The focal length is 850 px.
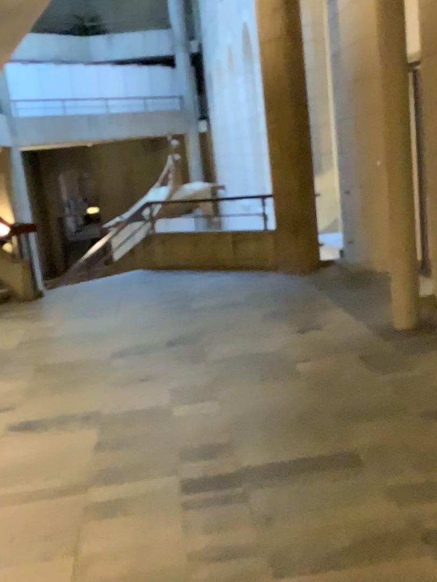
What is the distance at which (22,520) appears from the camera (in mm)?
3888

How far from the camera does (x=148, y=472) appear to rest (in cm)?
433

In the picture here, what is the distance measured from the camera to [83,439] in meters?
4.94

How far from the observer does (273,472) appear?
13.6 feet

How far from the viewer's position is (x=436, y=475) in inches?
153
